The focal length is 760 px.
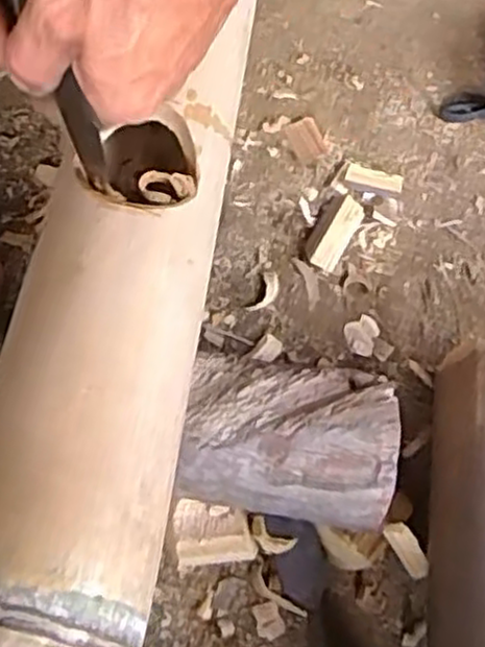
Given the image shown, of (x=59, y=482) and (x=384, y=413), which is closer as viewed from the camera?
(x=59, y=482)

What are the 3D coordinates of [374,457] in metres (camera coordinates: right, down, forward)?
(0.060, 0.060, 0.362)

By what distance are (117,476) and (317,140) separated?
276mm

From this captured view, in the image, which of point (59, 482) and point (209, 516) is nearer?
point (59, 482)

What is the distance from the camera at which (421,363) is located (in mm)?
437

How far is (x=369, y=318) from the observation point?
0.442 m

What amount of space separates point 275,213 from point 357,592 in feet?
0.695

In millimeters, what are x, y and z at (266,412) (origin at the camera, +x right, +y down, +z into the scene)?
(10, 40, 363)

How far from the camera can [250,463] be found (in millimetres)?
357

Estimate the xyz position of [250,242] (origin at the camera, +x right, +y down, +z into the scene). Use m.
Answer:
(0.004, -0.049, 0.452)

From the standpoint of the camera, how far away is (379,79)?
0.492m

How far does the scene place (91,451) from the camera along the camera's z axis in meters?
0.276

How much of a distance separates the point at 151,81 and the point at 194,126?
72mm

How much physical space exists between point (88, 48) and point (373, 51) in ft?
0.982

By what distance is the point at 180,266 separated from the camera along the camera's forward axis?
31.8 cm

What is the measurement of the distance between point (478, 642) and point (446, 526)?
0.049 meters

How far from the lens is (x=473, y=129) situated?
0.488 m

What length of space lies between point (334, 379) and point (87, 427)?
0.486 ft

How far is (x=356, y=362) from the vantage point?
1.423 ft

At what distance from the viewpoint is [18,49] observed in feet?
0.862

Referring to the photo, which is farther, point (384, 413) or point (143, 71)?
point (384, 413)
